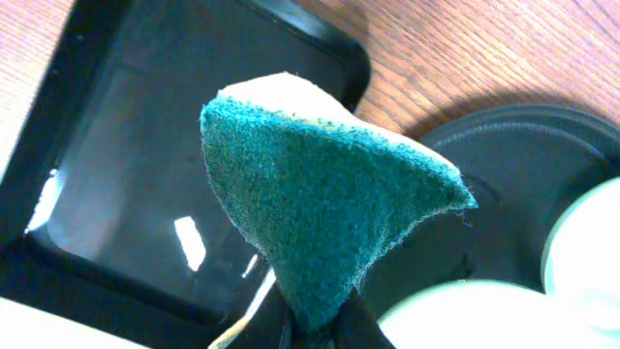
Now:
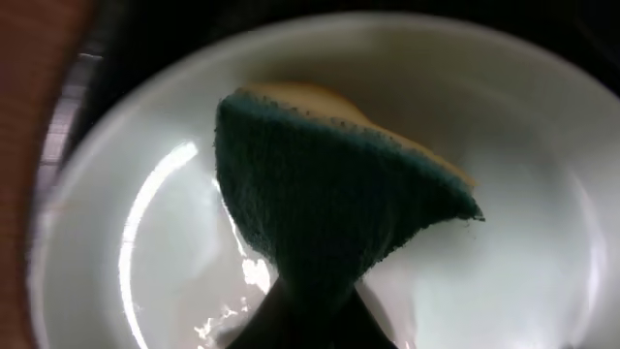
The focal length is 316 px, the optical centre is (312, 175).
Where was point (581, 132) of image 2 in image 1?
[500, 205]
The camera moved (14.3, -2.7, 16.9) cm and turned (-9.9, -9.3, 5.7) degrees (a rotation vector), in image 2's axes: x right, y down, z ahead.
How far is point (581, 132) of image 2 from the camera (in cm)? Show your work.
In image 1: (500, 205)
Lens distortion: small
With the camera's turn undone = (500, 205) rotated by (9.9, 9.3, -5.7) degrees = (578, 127)
Parallax in y = 127 − 132 = -5 px, too small to triangulate
Estimated depth ≈ 8.6 cm
